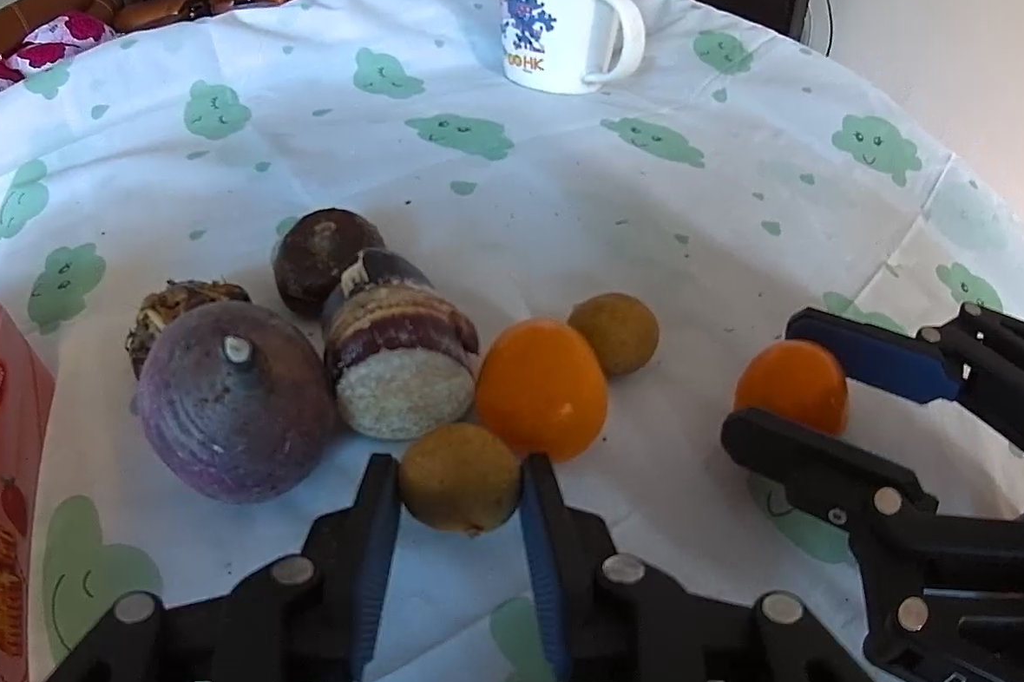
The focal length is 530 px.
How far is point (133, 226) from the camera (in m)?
0.223
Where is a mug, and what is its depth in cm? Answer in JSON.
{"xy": [567, 6], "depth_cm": 28.4}
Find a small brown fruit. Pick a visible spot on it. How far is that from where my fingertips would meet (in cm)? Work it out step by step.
Where the fingertips would meet: pixel (458, 474), depth: about 13.1 cm
Small brown fruit: pixel (615, 324), depth: about 15.5 cm
Forward = object depth - fingertip depth = 15.5 - 13.1 = 2.4 cm
Right of the fingertips: about 4.7 cm
Down from the fingertips: about -3.8 cm
Total distance = sqrt(forward^2 + right^2 + down^2) = sqrt(2.4^2 + 4.7^2 + (-3.8)^2) = 6.5 cm
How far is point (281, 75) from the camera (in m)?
0.324
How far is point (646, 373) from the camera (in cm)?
16.7
